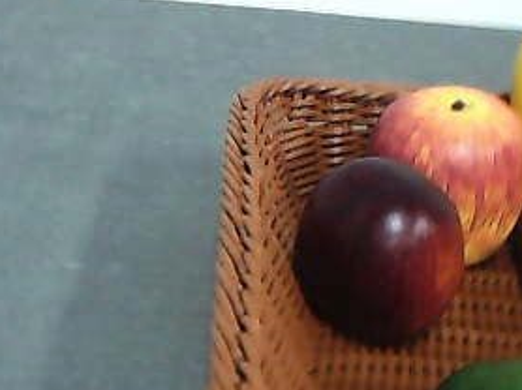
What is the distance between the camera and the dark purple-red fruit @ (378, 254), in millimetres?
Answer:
Roughly 295 millimetres.
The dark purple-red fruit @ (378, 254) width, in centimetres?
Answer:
Roughly 6.1 centimetres.
